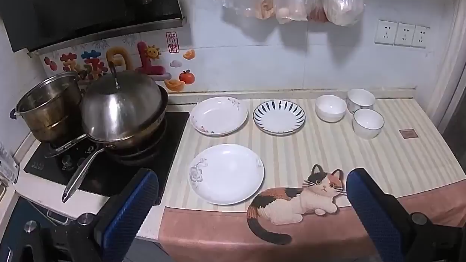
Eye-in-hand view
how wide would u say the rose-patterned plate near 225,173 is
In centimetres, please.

20.6 centimetres.

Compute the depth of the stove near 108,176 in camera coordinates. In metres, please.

0.585 metres.

